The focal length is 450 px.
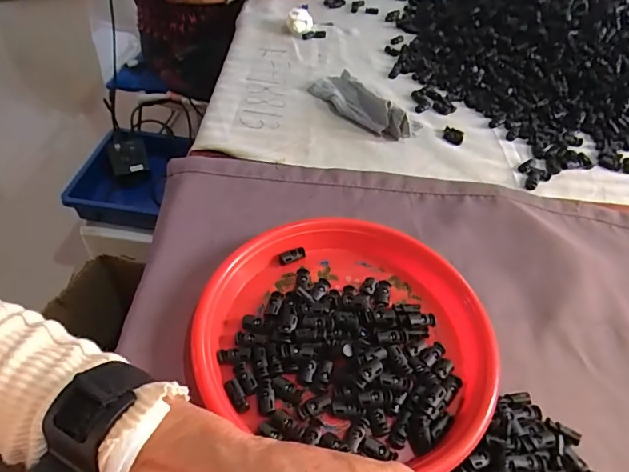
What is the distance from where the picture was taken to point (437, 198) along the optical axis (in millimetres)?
545

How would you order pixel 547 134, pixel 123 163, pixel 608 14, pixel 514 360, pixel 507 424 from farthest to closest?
pixel 123 163, pixel 608 14, pixel 547 134, pixel 514 360, pixel 507 424

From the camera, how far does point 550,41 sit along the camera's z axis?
73.5 cm

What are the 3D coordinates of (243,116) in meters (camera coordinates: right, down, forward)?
(-0.101, -0.171, 0.639)

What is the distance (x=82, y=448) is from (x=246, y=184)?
1.225 feet

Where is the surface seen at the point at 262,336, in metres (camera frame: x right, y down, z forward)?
(-0.046, 0.088, 0.394)

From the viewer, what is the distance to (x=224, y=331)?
0.41 meters

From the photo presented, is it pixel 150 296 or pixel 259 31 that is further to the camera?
pixel 259 31

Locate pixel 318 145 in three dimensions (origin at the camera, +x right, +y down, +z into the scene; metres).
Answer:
(0.006, -0.124, 0.610)

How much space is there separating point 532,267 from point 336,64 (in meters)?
0.47

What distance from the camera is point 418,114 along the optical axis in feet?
2.21

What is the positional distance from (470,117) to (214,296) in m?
0.49

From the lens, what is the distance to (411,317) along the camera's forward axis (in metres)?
0.41

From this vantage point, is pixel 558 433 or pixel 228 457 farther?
pixel 558 433

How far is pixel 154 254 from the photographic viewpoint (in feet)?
1.54

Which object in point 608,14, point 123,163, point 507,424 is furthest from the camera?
point 123,163

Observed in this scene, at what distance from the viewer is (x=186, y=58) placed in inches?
40.08

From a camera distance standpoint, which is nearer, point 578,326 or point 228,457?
point 228,457

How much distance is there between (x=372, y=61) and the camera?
0.78 m

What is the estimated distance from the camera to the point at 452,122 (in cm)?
67.3

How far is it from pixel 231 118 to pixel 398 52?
1.178 ft

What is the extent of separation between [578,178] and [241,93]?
497 millimetres

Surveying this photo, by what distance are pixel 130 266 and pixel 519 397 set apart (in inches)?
23.18
